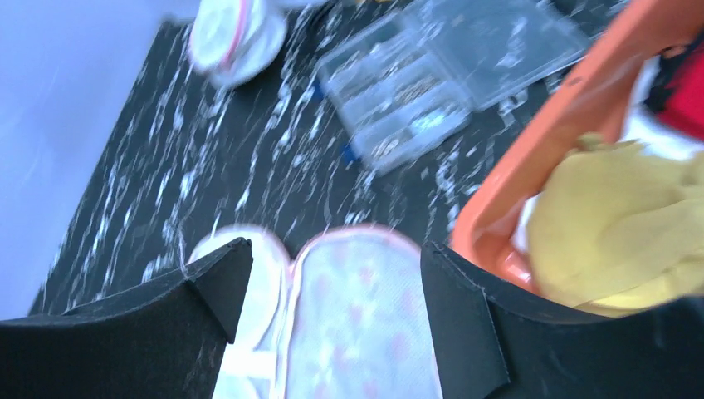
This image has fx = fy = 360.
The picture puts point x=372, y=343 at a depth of 15 in.
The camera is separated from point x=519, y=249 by 14 in.
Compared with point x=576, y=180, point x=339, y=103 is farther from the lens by 6 in.
